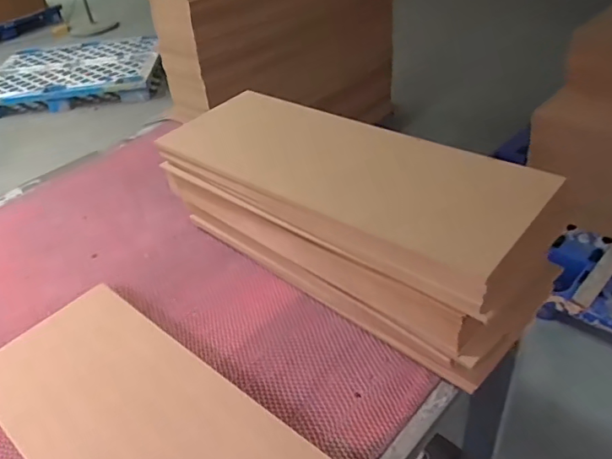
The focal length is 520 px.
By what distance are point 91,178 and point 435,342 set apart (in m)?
0.798

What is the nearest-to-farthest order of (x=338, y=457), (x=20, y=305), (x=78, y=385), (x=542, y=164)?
1. (x=338, y=457)
2. (x=78, y=385)
3. (x=20, y=305)
4. (x=542, y=164)

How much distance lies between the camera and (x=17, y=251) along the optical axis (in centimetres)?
88.0

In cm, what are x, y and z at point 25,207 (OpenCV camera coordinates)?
(-53.1, -4.1, 97.5)

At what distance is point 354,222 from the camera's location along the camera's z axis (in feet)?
1.881

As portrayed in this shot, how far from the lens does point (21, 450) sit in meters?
0.567

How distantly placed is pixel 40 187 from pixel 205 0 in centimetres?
100.6

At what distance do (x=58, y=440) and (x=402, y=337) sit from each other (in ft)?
1.311

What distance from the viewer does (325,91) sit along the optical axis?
169.0 cm

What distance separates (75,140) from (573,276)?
1.888 metres

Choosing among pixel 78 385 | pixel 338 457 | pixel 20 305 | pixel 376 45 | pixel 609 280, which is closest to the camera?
pixel 338 457

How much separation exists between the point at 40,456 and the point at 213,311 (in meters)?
0.266

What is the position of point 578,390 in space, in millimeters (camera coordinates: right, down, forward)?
(679, 400, 1300)

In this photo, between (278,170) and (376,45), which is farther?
(376,45)

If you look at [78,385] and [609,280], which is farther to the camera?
[609,280]

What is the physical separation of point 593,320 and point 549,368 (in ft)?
0.547

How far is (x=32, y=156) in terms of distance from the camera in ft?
6.808

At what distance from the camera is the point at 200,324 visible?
71.4cm

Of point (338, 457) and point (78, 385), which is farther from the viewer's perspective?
point (78, 385)

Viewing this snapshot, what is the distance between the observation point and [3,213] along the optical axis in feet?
3.142

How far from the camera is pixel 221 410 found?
57.6 cm

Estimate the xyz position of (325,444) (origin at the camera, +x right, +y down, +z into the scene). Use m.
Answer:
(0.021, 0.233, 0.564)

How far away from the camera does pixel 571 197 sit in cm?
138.1
